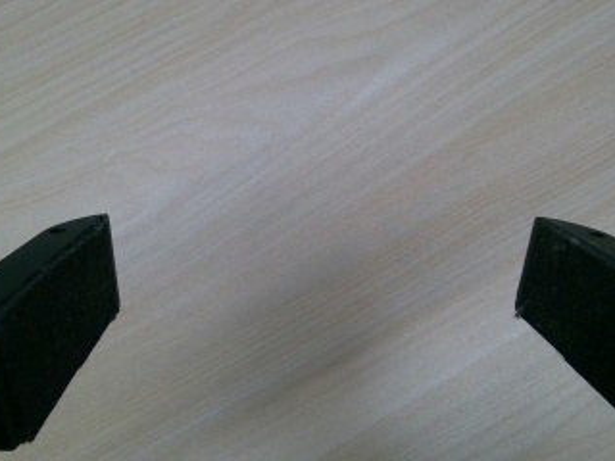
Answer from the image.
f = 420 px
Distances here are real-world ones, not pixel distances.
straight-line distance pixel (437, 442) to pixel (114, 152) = 7 inches
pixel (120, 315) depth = 7 inches
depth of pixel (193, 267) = 7 inches
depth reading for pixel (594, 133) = 7 inches
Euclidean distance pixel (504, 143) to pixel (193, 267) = 6 inches
